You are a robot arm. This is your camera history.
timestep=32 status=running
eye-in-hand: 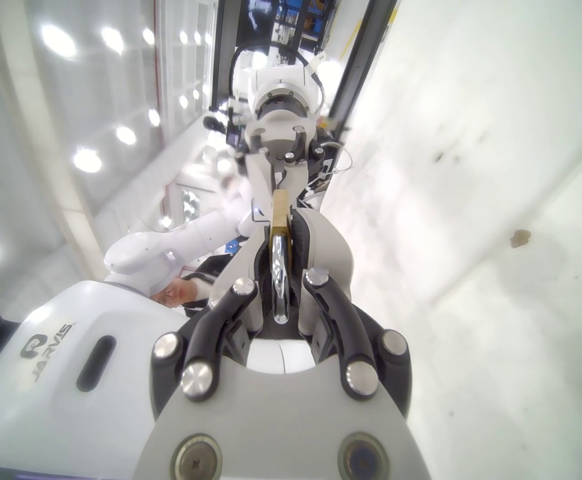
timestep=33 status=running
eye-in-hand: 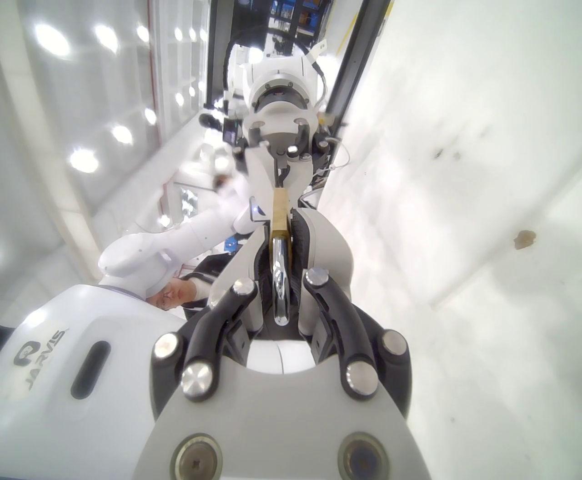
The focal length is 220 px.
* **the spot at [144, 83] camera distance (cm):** 392
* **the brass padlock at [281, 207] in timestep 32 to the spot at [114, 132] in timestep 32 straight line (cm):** 495
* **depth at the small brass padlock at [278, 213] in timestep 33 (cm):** 11
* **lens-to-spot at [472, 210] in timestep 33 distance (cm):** 17
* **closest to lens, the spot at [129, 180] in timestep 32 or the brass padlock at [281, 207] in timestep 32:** brass padlock at [281, 207] in timestep 32
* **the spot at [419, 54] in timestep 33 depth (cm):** 27
